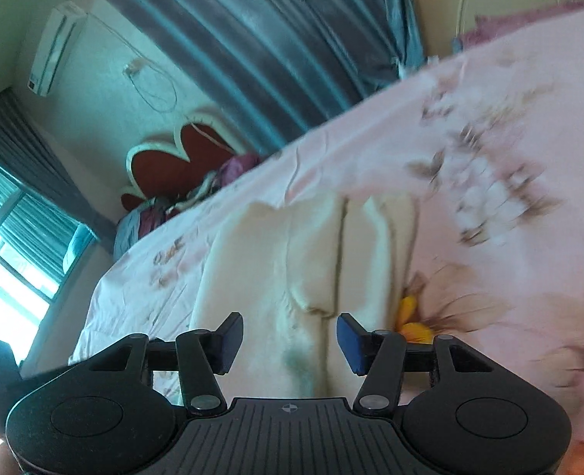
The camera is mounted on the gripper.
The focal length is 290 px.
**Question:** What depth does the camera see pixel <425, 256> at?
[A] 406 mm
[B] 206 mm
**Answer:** [B] 206 mm

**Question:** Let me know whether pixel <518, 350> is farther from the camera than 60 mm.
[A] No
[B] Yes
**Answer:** [B] Yes

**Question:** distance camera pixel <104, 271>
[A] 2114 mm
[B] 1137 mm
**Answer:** [A] 2114 mm

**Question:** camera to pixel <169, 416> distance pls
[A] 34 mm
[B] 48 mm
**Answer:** [B] 48 mm

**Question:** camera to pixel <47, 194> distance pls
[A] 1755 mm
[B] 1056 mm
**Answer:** [A] 1755 mm

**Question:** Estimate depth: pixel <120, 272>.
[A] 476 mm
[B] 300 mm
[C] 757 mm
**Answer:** [C] 757 mm

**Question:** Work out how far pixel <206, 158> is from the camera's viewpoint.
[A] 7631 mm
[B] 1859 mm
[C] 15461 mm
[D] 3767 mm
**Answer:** [B] 1859 mm

